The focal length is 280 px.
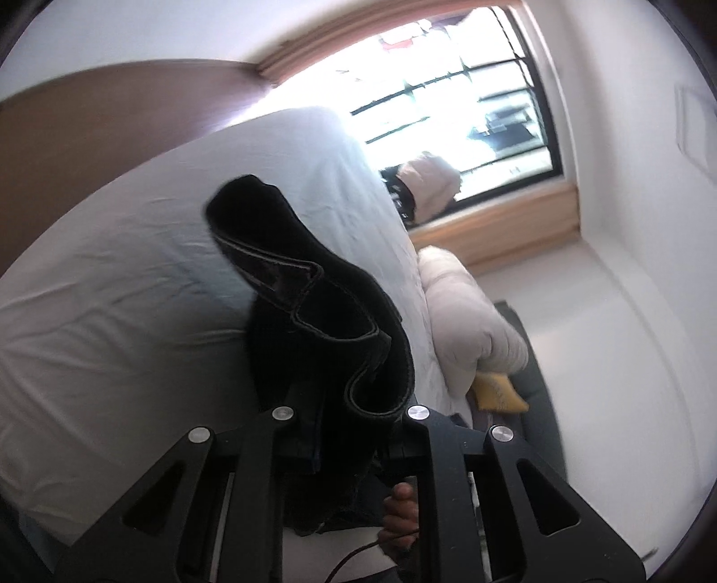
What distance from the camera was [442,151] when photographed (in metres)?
3.116

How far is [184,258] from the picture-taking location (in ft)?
0.665

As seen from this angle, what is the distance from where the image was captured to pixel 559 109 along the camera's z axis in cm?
199.8

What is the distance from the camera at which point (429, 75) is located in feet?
8.221

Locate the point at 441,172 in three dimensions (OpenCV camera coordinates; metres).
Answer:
(0.801, -1.120, 2.356)

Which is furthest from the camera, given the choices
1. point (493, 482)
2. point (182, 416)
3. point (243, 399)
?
point (243, 399)

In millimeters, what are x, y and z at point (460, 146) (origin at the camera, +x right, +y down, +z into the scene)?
(1329, -1861, 3039)

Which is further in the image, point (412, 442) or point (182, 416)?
point (182, 416)

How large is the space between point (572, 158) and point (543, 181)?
58.7 cm

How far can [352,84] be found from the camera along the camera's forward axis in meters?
2.645

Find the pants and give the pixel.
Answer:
(313, 323)

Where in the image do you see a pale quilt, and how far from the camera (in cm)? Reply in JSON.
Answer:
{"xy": [466, 314], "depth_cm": 141.2}

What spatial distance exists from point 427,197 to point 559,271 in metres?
2.132

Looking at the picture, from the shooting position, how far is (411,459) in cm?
6.6

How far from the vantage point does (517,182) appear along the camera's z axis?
9.768 feet

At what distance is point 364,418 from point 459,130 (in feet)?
12.282

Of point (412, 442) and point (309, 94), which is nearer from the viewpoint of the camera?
point (412, 442)

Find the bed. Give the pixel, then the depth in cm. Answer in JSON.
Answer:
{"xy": [134, 292], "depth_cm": 14.9}

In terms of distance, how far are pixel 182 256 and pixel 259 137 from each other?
28.5cm

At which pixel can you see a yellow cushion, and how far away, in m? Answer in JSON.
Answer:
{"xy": [498, 390], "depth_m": 1.734}

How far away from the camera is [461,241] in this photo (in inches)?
127.07
